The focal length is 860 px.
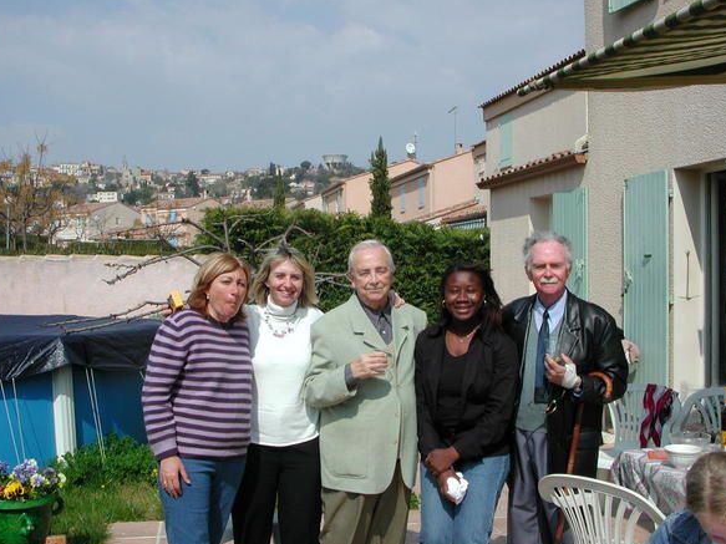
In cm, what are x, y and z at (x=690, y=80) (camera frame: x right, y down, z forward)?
(126, -74, 330)

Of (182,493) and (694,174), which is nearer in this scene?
(182,493)

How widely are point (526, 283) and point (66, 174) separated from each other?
85.5ft

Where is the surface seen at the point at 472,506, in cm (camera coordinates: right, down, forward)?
(43, 92, 338)

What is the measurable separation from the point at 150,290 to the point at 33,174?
15117mm

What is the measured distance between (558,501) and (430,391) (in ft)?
2.24

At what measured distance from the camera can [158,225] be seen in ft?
20.9

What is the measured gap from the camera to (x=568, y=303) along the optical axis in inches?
137

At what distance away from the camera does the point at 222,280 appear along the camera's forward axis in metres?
3.41

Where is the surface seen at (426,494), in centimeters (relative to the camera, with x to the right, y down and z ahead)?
(26, 90, 345)

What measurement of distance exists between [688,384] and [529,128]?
16.3 feet

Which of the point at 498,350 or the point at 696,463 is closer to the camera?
the point at 696,463

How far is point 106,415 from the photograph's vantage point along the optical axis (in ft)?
23.0

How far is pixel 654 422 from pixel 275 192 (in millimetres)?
29898

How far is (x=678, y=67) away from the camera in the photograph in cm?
310

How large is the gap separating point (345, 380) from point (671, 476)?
1.39m

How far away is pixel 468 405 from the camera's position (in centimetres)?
340

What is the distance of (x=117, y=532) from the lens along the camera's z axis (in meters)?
5.38

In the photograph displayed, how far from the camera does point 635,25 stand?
7.29m

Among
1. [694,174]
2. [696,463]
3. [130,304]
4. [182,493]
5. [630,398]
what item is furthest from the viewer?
[130,304]

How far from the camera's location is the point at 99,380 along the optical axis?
6958 mm

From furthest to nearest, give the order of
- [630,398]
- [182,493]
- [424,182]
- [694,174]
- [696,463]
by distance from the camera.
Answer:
[424,182] → [694,174] → [630,398] → [182,493] → [696,463]
